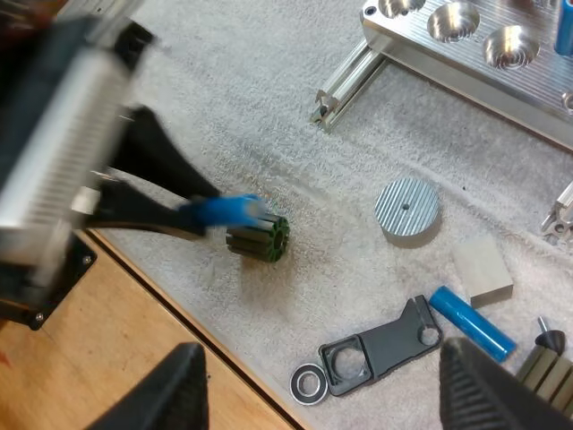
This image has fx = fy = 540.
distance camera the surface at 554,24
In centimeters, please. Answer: 40.9
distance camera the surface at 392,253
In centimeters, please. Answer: 44.5
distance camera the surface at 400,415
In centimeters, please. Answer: 39.8
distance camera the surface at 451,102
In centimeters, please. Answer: 47.8
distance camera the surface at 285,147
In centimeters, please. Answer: 51.7
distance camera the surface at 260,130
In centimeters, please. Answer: 53.4
